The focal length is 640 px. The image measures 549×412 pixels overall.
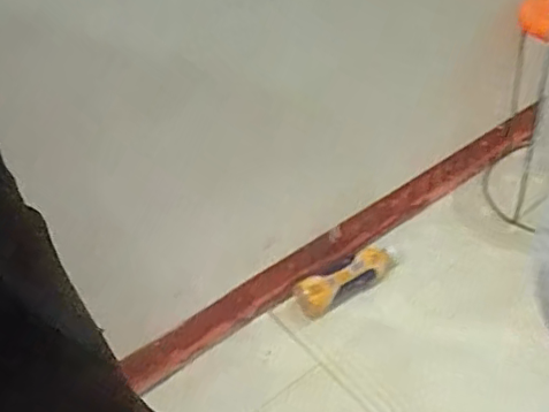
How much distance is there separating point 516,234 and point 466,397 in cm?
41.2

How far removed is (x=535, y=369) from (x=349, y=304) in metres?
0.36

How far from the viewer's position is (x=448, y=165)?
1442 millimetres

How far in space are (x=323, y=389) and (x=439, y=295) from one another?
292 millimetres

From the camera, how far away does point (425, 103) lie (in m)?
1.58

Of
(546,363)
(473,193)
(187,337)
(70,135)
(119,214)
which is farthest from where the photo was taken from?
(473,193)

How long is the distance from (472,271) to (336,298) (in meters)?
0.27

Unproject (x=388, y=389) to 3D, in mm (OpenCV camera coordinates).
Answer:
(195, 313, 1099)

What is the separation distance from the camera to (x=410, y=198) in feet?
4.59

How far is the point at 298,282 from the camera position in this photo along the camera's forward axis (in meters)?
1.24

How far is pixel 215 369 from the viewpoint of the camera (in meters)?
1.16

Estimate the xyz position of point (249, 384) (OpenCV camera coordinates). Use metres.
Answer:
(-0.042, 0.307, 1.128)

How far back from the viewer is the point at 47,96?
2.657ft

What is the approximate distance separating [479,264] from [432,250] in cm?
10.7

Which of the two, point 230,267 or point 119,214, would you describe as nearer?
point 119,214

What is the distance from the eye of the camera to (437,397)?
1062 mm

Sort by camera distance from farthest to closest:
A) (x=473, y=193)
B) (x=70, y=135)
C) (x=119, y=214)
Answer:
(x=473, y=193), (x=119, y=214), (x=70, y=135)

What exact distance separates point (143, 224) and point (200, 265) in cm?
13.4

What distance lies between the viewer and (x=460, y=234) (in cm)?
129.1

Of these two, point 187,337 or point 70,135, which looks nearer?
point 70,135

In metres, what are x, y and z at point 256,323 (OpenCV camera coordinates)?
(-0.033, 0.221, 1.226)

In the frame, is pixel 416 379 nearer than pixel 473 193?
Yes

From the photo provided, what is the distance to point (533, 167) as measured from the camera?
1.50m
